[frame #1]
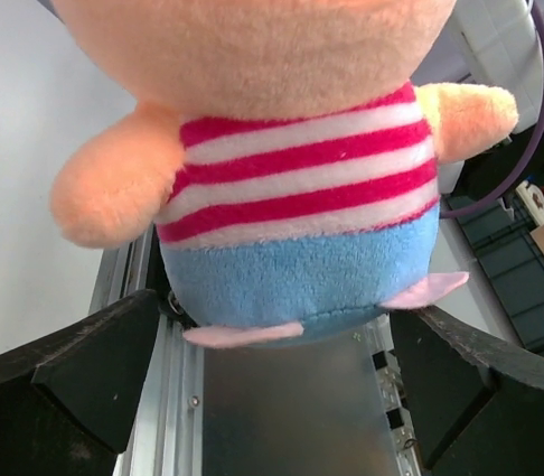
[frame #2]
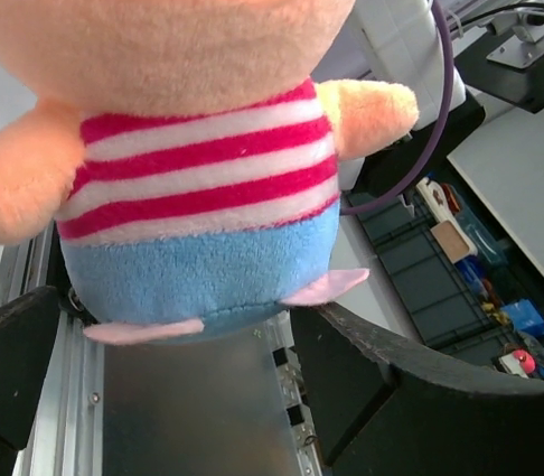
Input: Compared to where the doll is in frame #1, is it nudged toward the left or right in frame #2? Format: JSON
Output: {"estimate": "left"}
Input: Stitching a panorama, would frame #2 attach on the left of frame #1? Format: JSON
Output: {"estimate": "no"}
